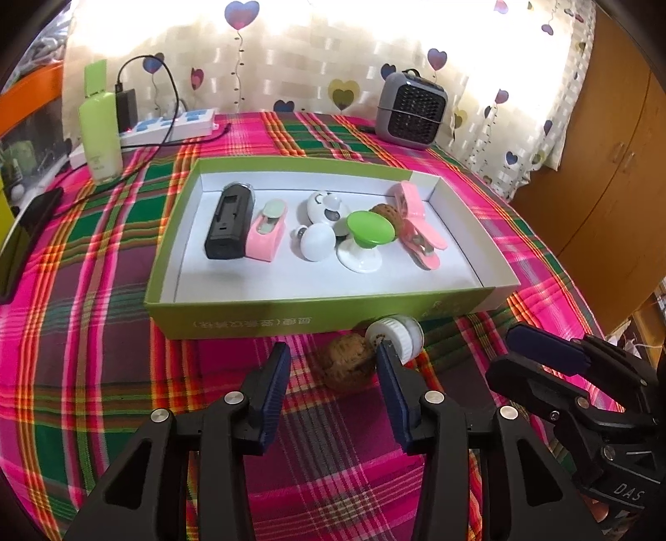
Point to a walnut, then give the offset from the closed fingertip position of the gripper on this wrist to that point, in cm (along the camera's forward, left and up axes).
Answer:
[348,366], offset (-1.6, -0.8, -0.4)

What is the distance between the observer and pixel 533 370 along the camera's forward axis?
78 millimetres

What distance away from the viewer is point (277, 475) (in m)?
0.09

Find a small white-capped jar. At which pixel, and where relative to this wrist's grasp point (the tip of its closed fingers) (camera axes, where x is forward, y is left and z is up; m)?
[396, 335], offset (-0.009, -0.031, 0.009)

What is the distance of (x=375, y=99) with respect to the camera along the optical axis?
1.493ft

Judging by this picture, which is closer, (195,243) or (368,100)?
(195,243)

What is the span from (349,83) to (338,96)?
0.125 ft

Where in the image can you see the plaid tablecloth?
(104, 375)

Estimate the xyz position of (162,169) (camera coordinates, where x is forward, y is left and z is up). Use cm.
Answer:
(22.2, 19.2, 12.9)

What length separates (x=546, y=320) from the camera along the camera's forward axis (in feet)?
0.63

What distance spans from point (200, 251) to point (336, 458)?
15.4 cm

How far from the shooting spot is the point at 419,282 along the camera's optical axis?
18.5 cm

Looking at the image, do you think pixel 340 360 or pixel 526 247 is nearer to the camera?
pixel 340 360

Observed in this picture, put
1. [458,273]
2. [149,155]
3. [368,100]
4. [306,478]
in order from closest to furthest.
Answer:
[306,478] → [458,273] → [149,155] → [368,100]

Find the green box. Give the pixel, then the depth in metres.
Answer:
(291, 321), 0.125 metres

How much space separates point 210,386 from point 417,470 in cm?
11.6

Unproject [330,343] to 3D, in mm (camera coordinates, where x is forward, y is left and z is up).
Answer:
(123, 1, -30)

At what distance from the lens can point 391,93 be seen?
316 mm

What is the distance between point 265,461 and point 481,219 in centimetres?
33.4

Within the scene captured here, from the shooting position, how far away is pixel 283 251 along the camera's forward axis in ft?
0.58

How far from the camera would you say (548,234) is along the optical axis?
73.7cm
